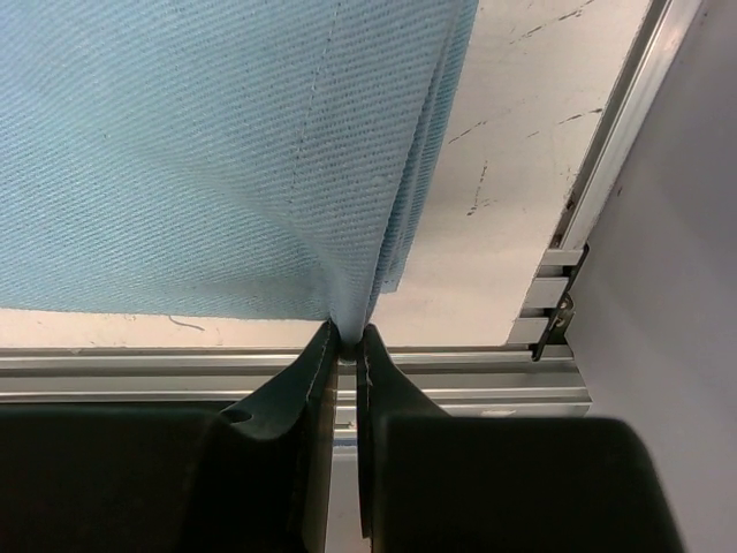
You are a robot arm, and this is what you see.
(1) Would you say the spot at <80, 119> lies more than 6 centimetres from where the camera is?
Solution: yes
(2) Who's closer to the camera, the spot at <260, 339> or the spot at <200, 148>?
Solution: the spot at <200, 148>
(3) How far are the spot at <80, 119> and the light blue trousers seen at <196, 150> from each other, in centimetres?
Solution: 2.6 centimetres
